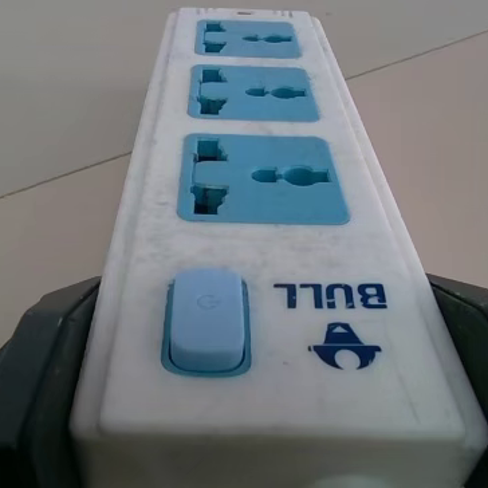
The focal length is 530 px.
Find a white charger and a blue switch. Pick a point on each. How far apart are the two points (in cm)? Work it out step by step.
White charger: pixel (275, 386), depth ≈ 7.0 cm
Blue switch: pixel (205, 339), depth ≈ 7.2 cm
Offset across the image ≈ 1.1 cm
Depth offset = 7.2 - 7.0 = 0.2 cm
Straight-line distance = √(offset across the image² + depth offset²) = √(1.1² + 0.2²) = 1.1 cm
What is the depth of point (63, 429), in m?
0.066
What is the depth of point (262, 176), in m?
0.109
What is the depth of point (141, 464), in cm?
6.9
